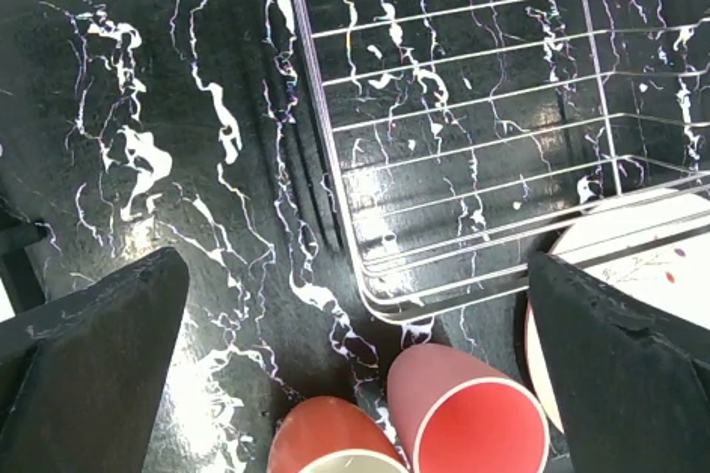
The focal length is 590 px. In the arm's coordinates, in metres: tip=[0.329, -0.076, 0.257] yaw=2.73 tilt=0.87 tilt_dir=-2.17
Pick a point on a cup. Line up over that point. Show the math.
Cup: pixel (471, 428)
Where the gripper would land: (280, 203)
Offset right in the picture ≈ 0.116 m
Offset up in the picture ≈ -0.139 m
Picture right, in the arm's axes = (cos(yaw), sin(yaw)) = (cos(2.73), sin(2.73)) = (-0.916, 0.400)
Picture up, in the arm's axes = (-sin(yaw), cos(yaw)) = (-0.400, -0.916)
Move = offset right × picture right + offset up × picture up = 0.116 × (-0.916, 0.400) + (-0.139) × (-0.400, -0.916) = (-0.051, 0.174) m
Target = tip + move = (0.329, -0.076) + (-0.051, 0.174) = (0.278, 0.098) m
Length of the move = √((-0.051)² + 0.174²) = 0.181 m
Lined up to begin with (within 0.02 m)? 0.181 ≥ 0.02, so no
